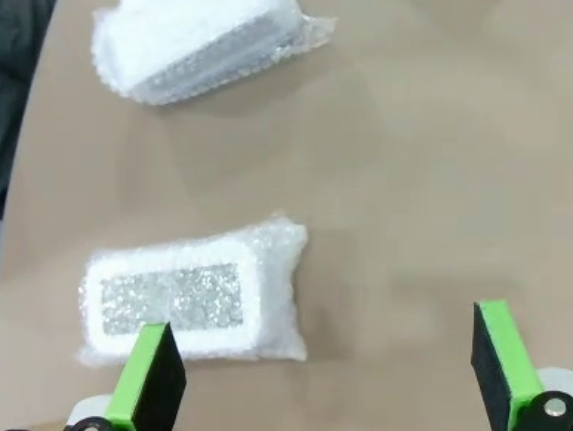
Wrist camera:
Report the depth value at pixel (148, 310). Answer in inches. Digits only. 14
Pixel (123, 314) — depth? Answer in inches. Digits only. 14
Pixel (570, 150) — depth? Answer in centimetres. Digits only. 33
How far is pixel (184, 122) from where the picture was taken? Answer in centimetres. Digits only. 44
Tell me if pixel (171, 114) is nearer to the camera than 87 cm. yes
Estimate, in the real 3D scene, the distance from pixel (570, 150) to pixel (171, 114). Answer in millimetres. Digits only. 316
